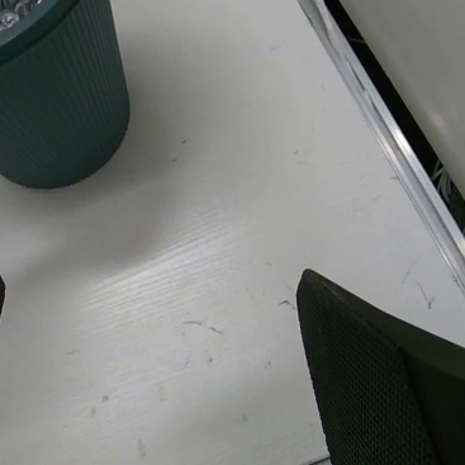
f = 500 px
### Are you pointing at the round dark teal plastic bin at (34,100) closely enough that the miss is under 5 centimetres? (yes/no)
No.

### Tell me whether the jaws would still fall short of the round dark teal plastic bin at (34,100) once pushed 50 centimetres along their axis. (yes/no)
No.

